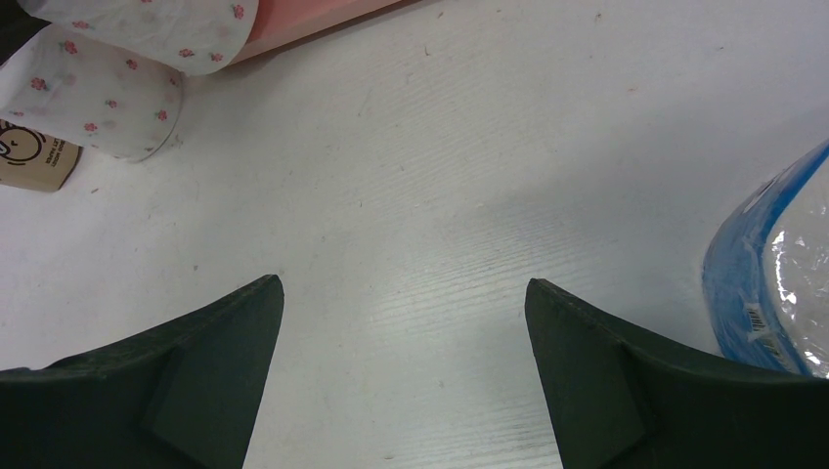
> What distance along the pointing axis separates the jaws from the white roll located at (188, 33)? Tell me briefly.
22.8 cm.
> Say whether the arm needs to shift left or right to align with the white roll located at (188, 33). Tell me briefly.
From what I can see, left.
